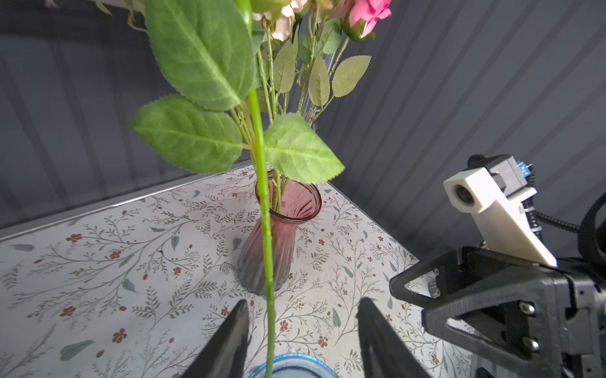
How far is it from pixel (x=308, y=233) over to the blue-purple vase near (x=305, y=360)?
It comes to 39 cm.
What depth does the camera see the blue-purple vase near (x=305, y=360) at?
17 cm, roughly.
What depth does the camera see pixel (x=98, y=245) at?
Depth: 38 cm.
